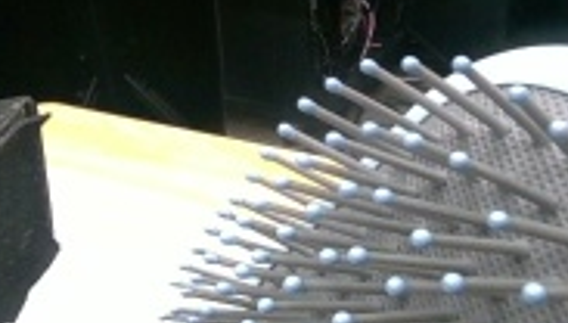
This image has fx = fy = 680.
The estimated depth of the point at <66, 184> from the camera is 0.45 m.
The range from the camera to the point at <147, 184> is 0.44 m.
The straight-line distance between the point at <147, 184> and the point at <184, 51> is 1.03 m.
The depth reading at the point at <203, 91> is 1.47 m.
